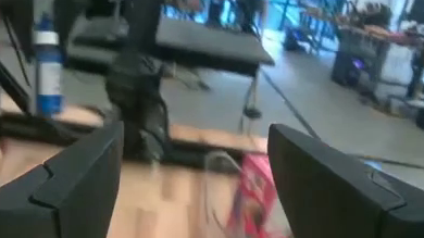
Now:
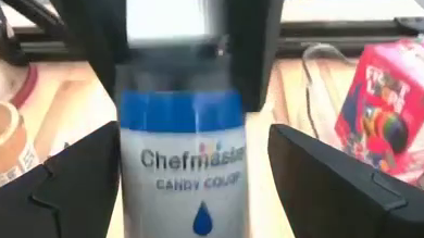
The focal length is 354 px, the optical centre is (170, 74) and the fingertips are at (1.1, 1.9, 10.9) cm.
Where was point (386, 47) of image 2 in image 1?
[258, 155]
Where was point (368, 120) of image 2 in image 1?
[246, 209]
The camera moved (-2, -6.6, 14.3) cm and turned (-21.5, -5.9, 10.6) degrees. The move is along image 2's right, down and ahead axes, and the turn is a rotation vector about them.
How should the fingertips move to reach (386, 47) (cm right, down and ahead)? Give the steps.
Same point in image 1: (258, 155)
Lens distortion: small
With the camera's turn undone = (258, 155) rotated by (21.5, 5.9, -10.6) degrees = (299, 0)
Disparity in x = 299 - 386 = -87 px
Pixels from centre = 299 - 170 = 129 px
Depth = (focal length · move right - pixels from centre · move ahead) / disparity = (354 · (-2) - 129 · 14.3) / (-87) = (-708 - 1844.7) / (-87) = -2552.7 / (-87) = 29.3 cm
Right of the camera ≈ 18.1 cm
Down from the camera ≈ -2.3 cm
From the fingertips = (right, down, depth) - fingertips = (18.1, -2.3, 29.3) - (1.1, 1.9, 10.9) = (17.0, -4.2, 18.4) cm
Would the fingertips close on that exact spot? no
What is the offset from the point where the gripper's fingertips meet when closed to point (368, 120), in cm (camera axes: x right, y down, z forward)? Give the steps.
Same point in image 1: (246, 209)
Lens distortion: small
With the camera's turn undone = (246, 209) rotated by (21.5, 5.9, -10.6) degrees = (291, 54)
Disparity in x = 291 - 368 = -77 px
Pixels from centre = 291 - 170 = 121 px
Depth = (focal length · move right - pixels from centre · move ahead) / disparity = (354 · (-2) - 121 · 14.3) / (-77) = (-708 - 1730.3) / (-77) = -2438.3 / (-77) = 31.7 cm
Right of the camera ≈ 17.9 cm
Down from the camera ≈ 4.1 cm
From the fingertips = (right, down, depth) - fingertips = (17.9, 4.1, 31.7) - (1.1, 1.9, 10.9) = (16.8, 2.2, 20.8) cm
Would the fingertips close on that exact spot? no
